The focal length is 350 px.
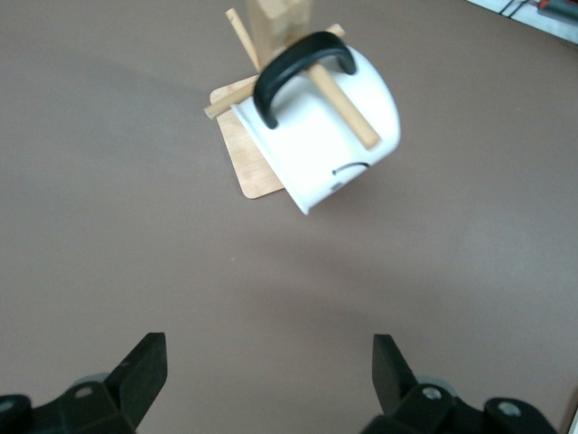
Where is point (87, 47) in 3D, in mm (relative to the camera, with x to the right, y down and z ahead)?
(-290, -245, 491)

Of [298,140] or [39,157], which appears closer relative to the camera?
[298,140]

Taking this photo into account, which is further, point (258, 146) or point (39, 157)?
point (39, 157)

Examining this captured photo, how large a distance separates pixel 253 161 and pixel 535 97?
1.391 ft

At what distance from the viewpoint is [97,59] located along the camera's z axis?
0.49 meters

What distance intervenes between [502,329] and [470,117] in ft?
1.06

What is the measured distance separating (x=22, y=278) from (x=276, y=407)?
0.42m

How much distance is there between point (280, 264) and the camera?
0.51 m

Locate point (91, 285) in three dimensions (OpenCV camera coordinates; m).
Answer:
(-0.292, 0.094, 0.507)

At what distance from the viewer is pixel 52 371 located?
1.677 ft

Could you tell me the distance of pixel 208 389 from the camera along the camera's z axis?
0.52 meters

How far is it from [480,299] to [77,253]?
60.1 cm

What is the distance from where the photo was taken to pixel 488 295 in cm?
52.4

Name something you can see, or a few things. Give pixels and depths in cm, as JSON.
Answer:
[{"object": "wooden peg", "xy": [341, 105], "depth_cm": 18.6}]

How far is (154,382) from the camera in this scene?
14.0 cm

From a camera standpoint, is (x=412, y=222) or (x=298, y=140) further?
(x=412, y=222)

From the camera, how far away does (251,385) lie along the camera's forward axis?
0.52 meters

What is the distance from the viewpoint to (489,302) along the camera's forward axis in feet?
1.72
